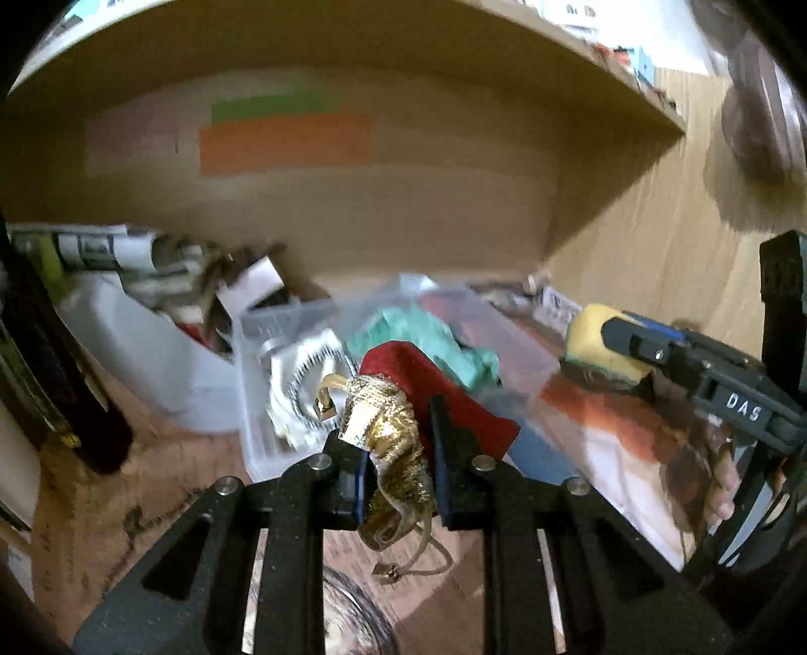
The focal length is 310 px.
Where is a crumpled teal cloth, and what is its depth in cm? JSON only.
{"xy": [429, 338], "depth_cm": 21.7}
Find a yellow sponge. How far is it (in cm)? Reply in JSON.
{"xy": [590, 343], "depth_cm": 15.9}
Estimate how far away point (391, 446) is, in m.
0.09
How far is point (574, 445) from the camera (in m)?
0.25
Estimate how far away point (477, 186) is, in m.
0.40
